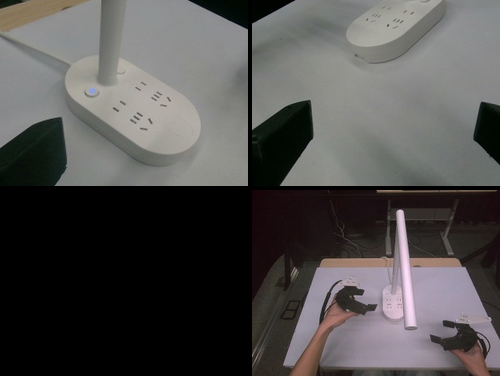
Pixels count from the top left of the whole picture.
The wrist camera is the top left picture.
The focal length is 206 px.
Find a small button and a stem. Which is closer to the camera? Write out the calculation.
Small button: at (91, 91), depth ≈ 23.7 cm
Stem: at (111, 35), depth ≈ 19.8 cm
Depths: 19.8 < 23.7
Answer: stem
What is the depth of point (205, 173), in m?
0.240
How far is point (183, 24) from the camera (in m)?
0.446
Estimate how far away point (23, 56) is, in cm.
29.5
